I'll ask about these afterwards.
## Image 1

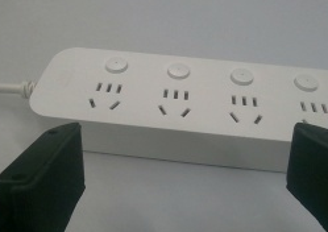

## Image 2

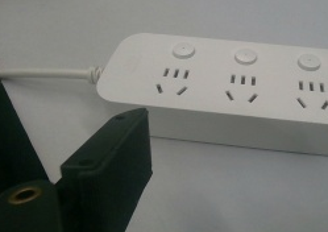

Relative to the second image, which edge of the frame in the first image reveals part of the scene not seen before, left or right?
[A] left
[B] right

[B]

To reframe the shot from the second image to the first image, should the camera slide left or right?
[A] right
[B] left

[A]

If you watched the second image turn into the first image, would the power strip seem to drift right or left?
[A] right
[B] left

[B]

